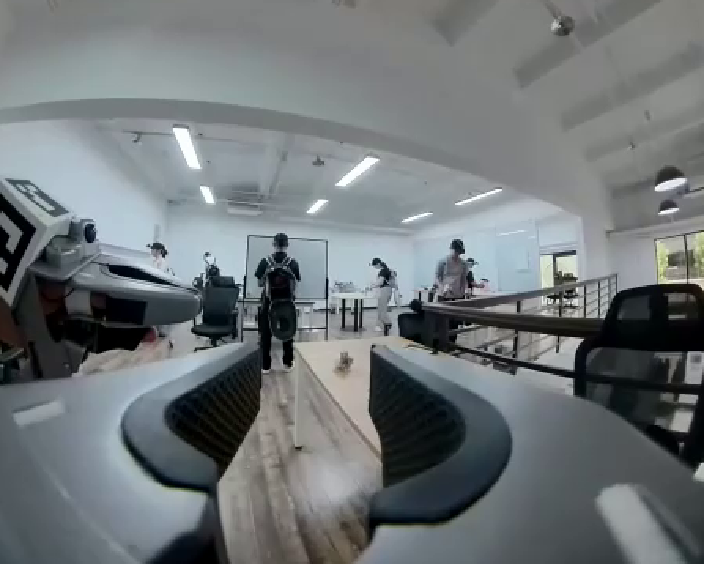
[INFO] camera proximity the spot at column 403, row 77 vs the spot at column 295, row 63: spot at column 295, row 63
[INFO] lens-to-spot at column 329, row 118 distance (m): 1.26
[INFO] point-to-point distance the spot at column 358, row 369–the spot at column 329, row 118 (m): 1.45
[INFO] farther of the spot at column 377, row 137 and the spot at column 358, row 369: spot at column 377, row 137
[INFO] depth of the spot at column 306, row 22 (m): 1.14
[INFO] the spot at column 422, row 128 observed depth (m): 1.58
